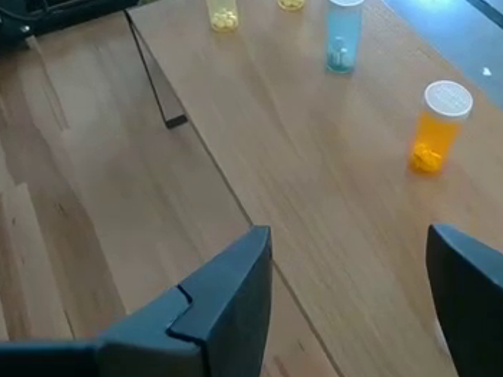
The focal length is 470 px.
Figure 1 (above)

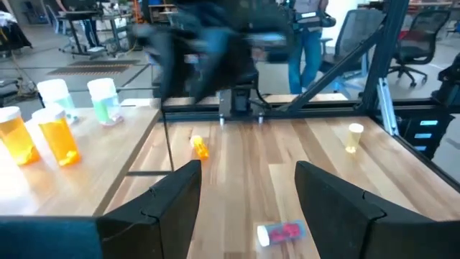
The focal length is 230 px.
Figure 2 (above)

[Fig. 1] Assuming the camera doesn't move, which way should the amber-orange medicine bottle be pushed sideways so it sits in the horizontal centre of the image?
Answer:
left
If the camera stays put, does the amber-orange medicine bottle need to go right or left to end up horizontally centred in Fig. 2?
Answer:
right
